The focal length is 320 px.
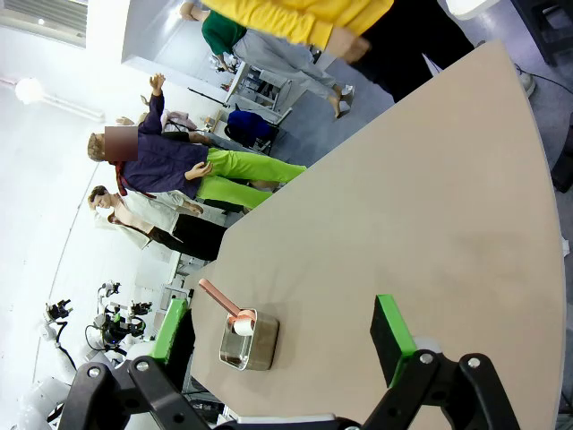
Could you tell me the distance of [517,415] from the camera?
0.19 metres

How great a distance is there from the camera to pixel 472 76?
0.37m

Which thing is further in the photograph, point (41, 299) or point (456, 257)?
point (41, 299)

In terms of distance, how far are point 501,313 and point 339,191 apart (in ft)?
1.29

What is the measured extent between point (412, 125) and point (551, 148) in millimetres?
882

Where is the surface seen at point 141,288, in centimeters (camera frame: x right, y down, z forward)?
(-211.0, 97.7, 429.2)

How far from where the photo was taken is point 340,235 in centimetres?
54.8

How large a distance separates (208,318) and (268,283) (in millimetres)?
465

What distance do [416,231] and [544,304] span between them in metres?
0.20

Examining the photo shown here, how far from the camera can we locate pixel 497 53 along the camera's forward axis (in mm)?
334

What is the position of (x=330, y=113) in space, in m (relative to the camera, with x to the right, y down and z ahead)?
(0.389, -0.963, 2.779)

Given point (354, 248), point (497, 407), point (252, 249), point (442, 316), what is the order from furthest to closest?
1. point (252, 249)
2. point (354, 248)
3. point (442, 316)
4. point (497, 407)

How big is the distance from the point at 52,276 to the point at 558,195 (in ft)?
17.58

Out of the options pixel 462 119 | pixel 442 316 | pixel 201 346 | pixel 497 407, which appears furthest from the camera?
pixel 201 346

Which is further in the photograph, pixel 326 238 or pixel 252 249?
pixel 252 249

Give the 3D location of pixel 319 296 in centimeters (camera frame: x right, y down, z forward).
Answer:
(5.4, 12.8, 53.5)

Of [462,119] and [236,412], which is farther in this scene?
[236,412]

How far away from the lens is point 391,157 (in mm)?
490

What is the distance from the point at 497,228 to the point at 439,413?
195 millimetres

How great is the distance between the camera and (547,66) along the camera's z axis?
2.992 ft

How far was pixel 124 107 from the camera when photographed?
13.594 feet

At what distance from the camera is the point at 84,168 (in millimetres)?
4177

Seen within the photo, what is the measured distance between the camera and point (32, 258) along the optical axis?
3.69 metres
